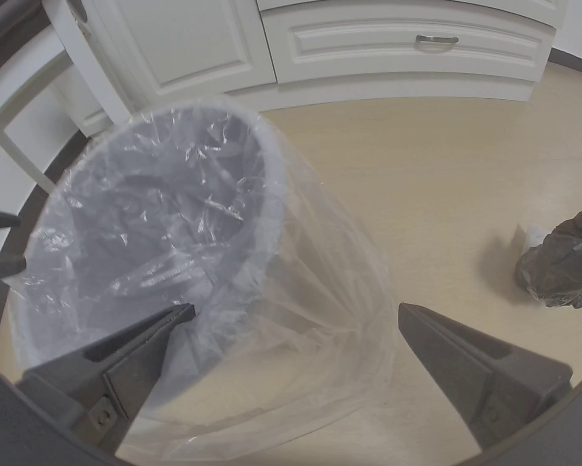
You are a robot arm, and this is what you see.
The camera depth at pixel x=480, y=153 is 360 mm.
The camera depth at pixel x=235, y=142 is 153 mm.
The camera depth at pixel x=472, y=131 is 393 mm.
The camera depth at pixel x=467, y=169 is 349 mm.
